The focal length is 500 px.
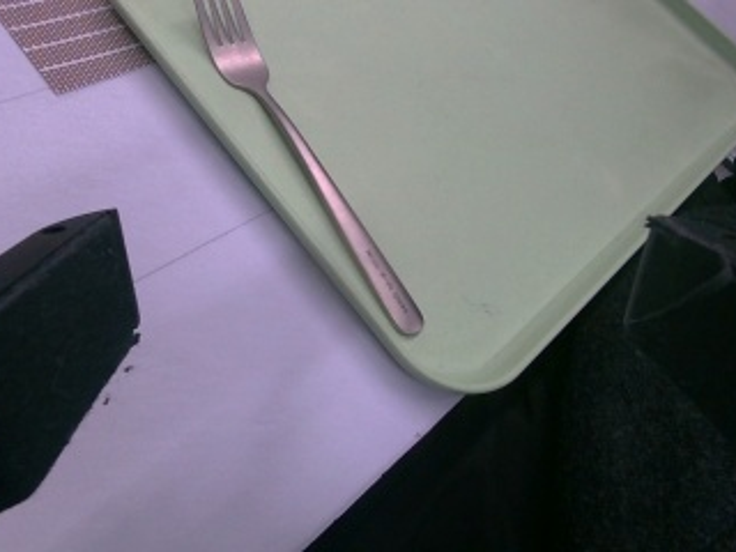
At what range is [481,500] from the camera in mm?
224

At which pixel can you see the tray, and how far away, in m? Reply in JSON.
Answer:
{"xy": [553, 173], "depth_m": 0.267}

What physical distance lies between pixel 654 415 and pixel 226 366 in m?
0.19

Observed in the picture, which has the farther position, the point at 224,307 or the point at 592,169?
the point at 592,169

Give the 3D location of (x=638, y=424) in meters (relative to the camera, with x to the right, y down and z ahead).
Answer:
(0.125, 0.069, 0.235)

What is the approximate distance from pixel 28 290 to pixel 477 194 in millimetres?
209

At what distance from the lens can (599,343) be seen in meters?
0.27

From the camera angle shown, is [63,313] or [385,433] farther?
[385,433]

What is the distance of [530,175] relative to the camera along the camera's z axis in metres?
0.26

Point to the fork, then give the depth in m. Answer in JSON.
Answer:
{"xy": [320, 187], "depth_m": 0.213}

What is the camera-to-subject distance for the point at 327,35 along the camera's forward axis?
258 mm

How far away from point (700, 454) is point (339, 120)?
215 millimetres

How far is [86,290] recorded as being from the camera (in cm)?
7.2

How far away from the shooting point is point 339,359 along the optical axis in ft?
0.62

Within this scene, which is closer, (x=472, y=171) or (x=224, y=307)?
(x=224, y=307)

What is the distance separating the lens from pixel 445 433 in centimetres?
21.6

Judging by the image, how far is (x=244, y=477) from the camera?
0.16 metres

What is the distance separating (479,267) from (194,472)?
5.56 inches

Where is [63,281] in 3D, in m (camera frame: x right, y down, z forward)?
(-0.043, 0.001, 0.068)
